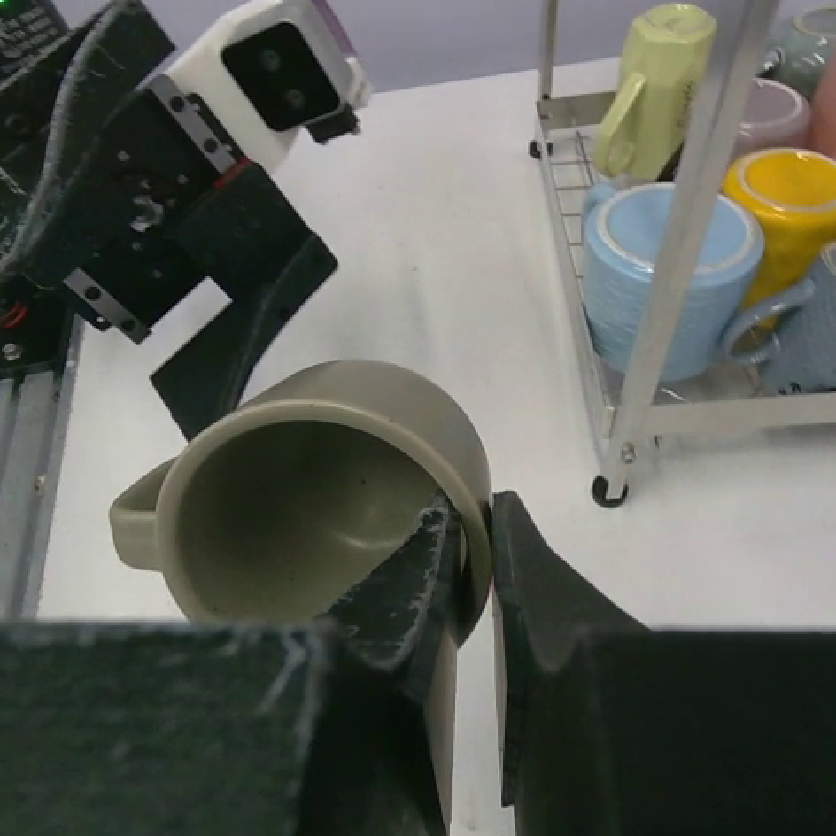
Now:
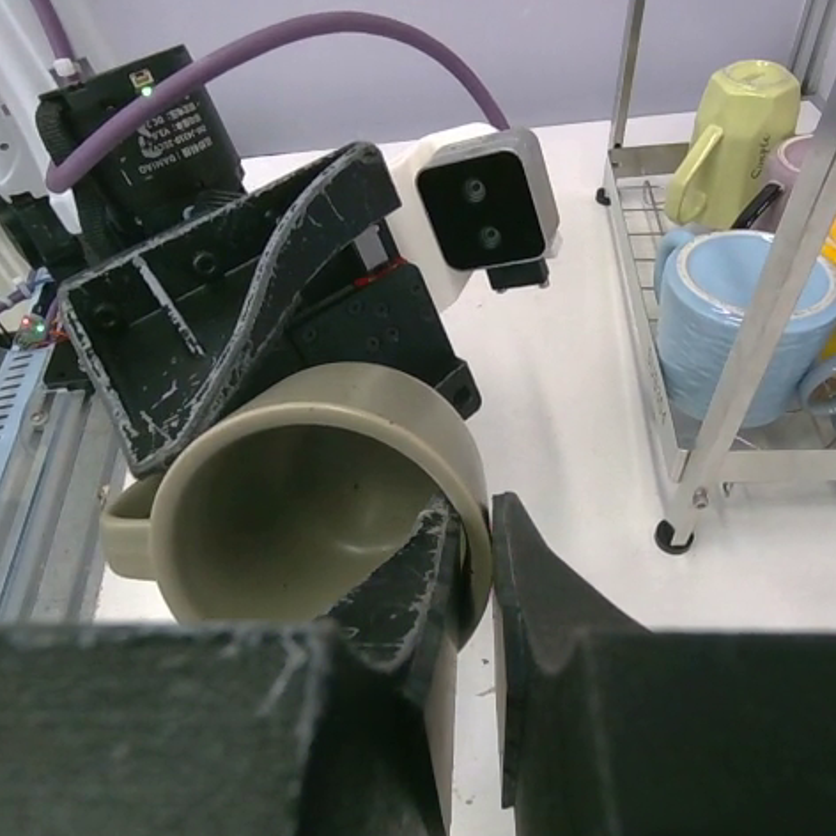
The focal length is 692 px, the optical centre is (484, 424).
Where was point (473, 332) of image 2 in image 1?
[412, 293]
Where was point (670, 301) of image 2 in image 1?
[591, 259]
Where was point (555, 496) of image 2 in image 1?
[493, 458]
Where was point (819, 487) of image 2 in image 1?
[749, 435]
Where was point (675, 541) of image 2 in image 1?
[610, 495]
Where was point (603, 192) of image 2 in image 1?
[535, 145]
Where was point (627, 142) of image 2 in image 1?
[556, 92]
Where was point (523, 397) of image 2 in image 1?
[459, 361]
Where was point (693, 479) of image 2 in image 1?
[620, 435]
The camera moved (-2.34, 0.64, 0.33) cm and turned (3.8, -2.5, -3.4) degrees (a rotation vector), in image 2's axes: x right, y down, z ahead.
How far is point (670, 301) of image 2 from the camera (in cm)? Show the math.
Match in image 1: (591, 259)
Lens distortion: small
With the camera's turn undone = (591, 259) rotated by (-3.8, 2.5, 3.4) degrees = (629, 313)
Shift in x = 629 - 670 = -41 px
Pixels from centre = 629 - 484 = 145 px
Depth = (focal length · move right - pixels from centre · move ahead) / shift = (692 · (-2.34) - 145 · 0.33) / (-41) = (-1619.28 - 47.85) / (-41) = -1667.13 / (-41) = 40.7 cm
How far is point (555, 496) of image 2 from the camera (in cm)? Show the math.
Match in image 1: (493, 458)
Lens distortion: small
With the camera's turn undone = (493, 458) rotated by (-3.8, 2.5, 3.4) degrees = (520, 506)
Shift in x = 520 - 555 = -35 px
Pixels from centre = 520 - 484 = 36 px
Depth = (focal length · move right - pixels from centre · move ahead) / shift = (692 · (-2.34) - 36 · 0.33) / (-35) = (-1619.28 - 11.88) / (-35) = -1631.16 / (-35) = 46.6 cm
